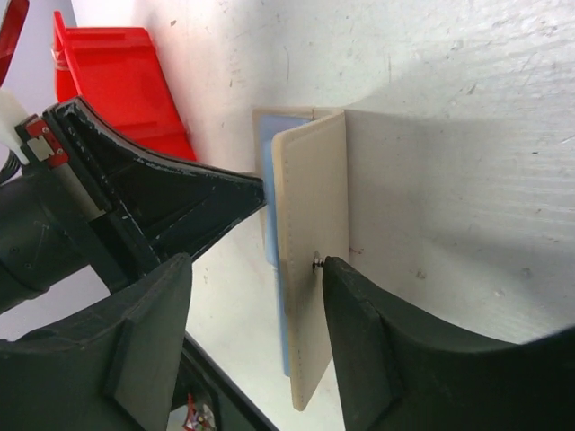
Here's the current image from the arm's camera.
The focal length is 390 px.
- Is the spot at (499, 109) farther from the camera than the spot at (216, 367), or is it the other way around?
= spot at (216, 367)
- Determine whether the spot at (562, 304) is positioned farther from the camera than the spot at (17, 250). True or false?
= False.
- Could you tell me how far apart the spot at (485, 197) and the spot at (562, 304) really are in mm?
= 41
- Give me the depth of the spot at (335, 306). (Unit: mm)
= 126
